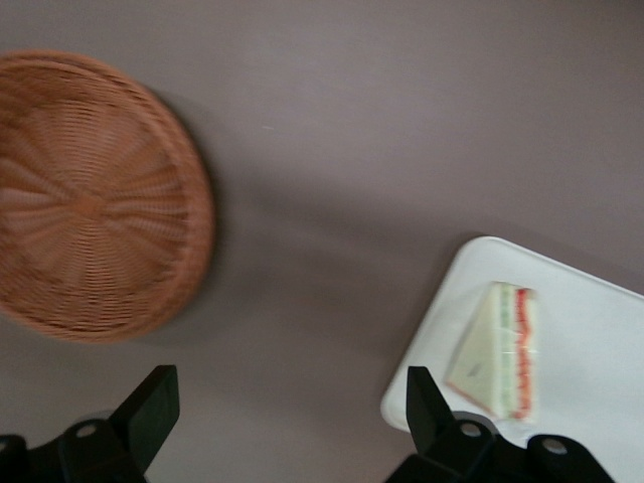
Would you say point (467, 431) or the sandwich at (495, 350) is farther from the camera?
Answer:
sandwich at (495, 350)
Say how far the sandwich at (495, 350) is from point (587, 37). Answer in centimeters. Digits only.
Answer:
31.9
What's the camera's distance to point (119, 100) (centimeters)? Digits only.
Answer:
38.2
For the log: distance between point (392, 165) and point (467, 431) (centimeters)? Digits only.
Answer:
34.1
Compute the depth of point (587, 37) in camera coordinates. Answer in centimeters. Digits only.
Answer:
37.3
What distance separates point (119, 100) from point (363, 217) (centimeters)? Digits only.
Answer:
27.4
